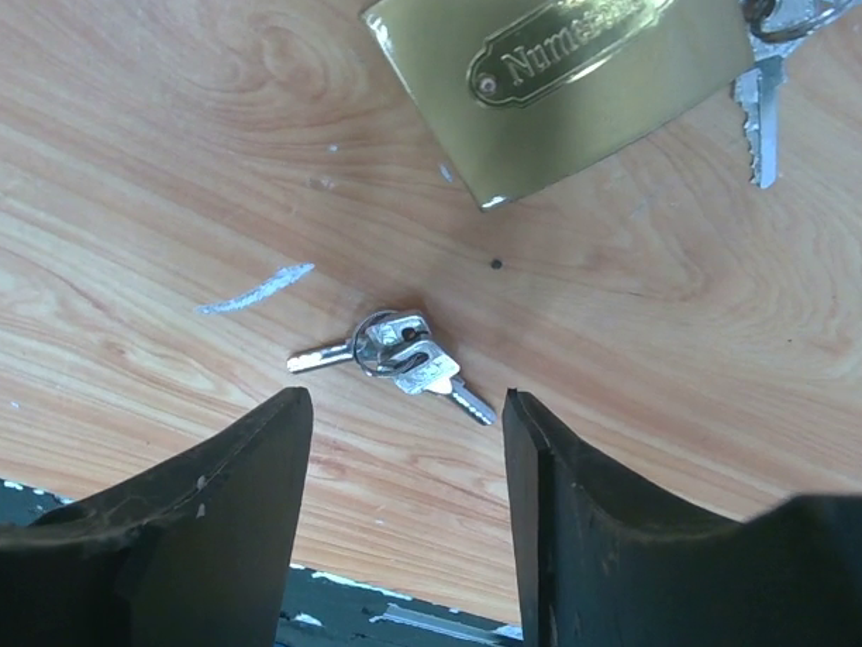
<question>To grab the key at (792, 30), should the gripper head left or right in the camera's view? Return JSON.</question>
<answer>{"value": "right"}</answer>
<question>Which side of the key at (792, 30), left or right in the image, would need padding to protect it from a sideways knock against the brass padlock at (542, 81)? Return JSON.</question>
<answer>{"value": "left"}</answer>
